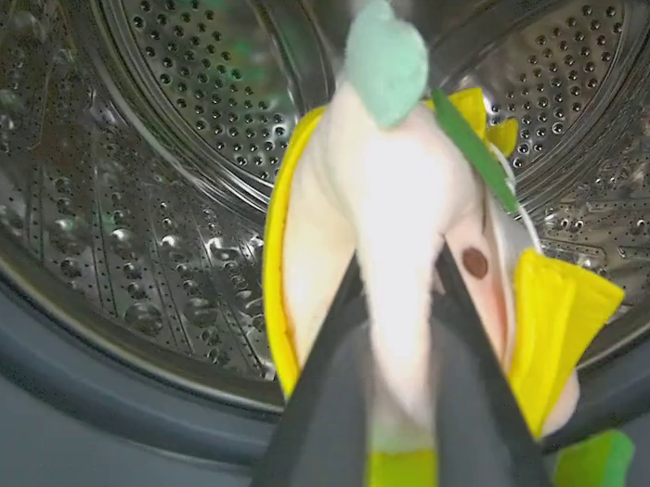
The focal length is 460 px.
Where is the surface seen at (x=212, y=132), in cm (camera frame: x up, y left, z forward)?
(11.7, 11.7, 49.9)

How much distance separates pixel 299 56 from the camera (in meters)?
0.446

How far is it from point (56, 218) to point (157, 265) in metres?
0.083

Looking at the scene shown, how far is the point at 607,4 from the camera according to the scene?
0.346 metres

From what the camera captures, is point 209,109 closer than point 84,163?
No

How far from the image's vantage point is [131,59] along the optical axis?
1.493ft

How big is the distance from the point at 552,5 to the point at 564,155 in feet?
0.460

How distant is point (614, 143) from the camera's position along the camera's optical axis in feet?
1.172

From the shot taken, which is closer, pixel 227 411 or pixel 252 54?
pixel 227 411

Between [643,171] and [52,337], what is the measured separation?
397 mm

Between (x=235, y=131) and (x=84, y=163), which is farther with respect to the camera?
(x=235, y=131)

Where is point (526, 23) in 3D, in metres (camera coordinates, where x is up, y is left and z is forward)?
(0.202, -0.182, 0.376)

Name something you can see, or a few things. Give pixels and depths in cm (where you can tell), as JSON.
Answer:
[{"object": "toy", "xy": [396, 176]}, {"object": "shiny perforated drum", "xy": [174, 74], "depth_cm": 46.7}]

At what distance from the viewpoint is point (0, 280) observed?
0.216 m

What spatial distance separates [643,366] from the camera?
0.166 metres

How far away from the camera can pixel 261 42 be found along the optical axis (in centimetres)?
44.5

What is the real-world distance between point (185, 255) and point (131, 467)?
25.2cm

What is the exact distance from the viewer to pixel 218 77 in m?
0.469
